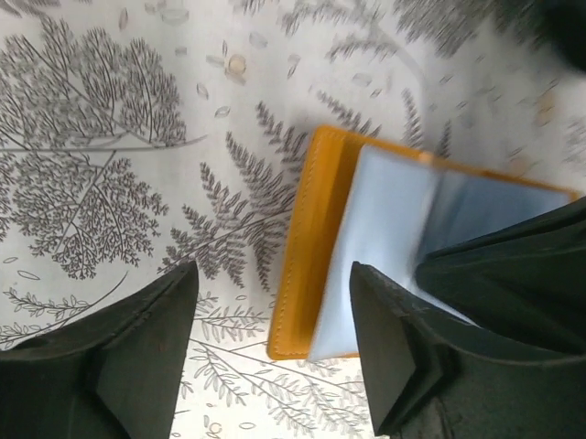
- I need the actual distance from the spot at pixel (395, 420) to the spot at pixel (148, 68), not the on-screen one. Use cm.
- 15.8 centimeters
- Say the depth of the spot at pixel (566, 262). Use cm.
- 13.8 centimeters
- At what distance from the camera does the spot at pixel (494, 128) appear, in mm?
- 206 millimeters
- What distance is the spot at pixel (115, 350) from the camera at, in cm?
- 7.2 centimeters
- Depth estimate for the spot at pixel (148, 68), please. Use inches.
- 6.5 inches
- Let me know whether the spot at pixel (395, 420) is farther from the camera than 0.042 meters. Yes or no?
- Yes
